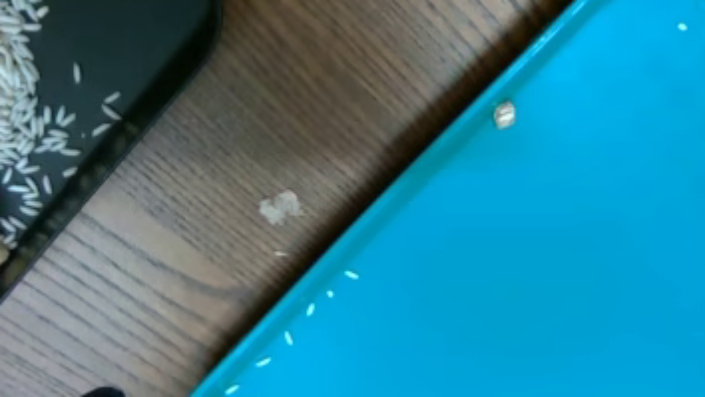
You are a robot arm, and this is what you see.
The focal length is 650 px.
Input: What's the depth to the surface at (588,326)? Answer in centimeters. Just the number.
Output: 27.5
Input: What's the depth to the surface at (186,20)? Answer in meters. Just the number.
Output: 0.223
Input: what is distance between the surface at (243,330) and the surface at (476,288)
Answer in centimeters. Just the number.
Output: 9.7
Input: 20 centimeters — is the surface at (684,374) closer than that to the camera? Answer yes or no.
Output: No
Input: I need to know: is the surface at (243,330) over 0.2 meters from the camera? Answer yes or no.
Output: Yes
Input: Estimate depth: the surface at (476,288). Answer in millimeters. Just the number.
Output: 265
